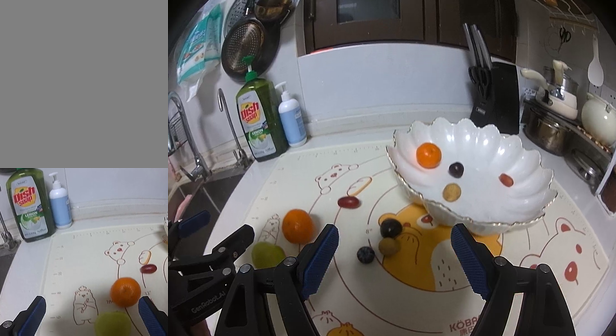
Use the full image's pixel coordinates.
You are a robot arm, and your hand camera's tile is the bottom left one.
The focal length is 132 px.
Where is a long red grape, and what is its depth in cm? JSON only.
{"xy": [148, 269], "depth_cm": 24.7}
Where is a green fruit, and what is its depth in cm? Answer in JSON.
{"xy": [112, 328], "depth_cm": 14.0}
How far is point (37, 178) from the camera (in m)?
0.276
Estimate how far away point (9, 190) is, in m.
0.265
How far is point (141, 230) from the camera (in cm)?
38.7
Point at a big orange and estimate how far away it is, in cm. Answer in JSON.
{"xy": [125, 292], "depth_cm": 18.6}
